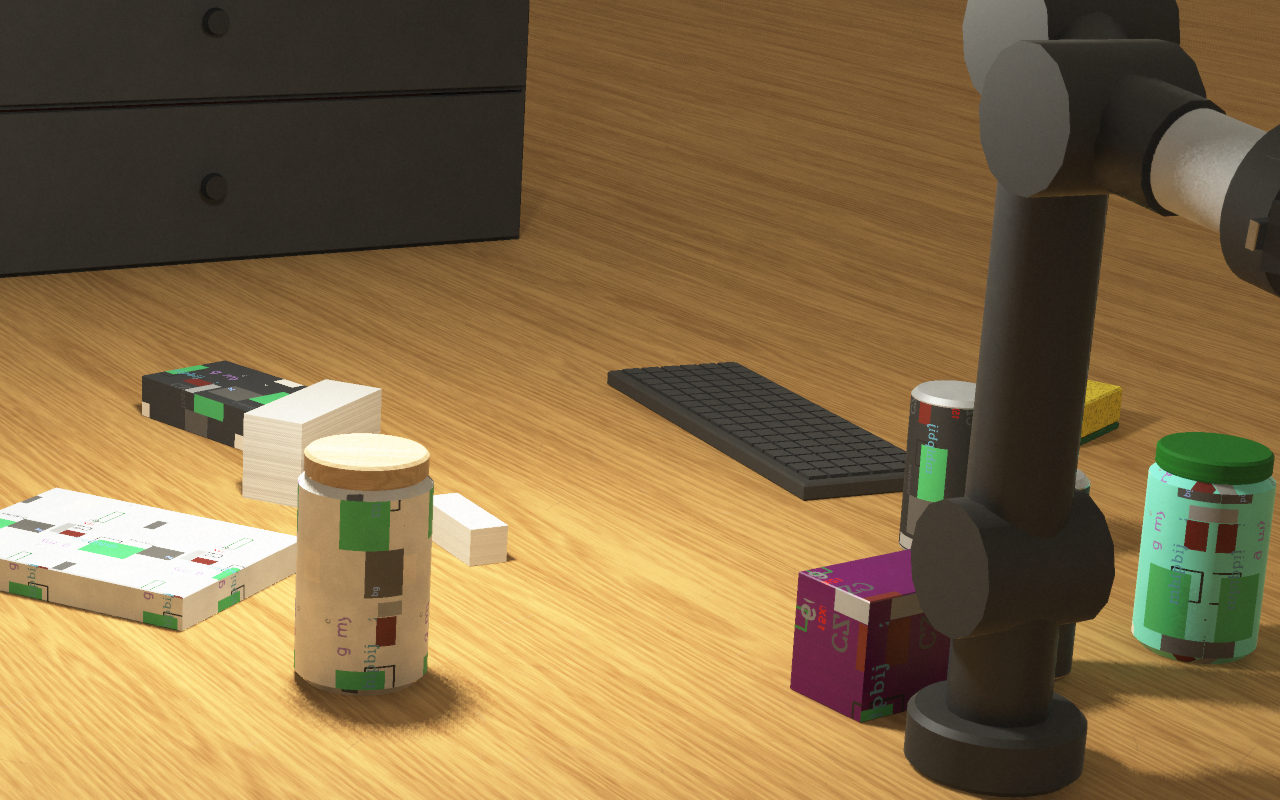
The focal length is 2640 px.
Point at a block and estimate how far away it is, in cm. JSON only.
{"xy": [468, 531], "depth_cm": 183.7}
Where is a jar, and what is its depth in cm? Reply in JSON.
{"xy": [1204, 547], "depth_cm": 170.6}
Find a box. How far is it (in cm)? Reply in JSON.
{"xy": [135, 558], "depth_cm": 174.6}
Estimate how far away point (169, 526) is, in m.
1.81
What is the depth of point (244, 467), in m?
1.96
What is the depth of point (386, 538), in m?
1.57
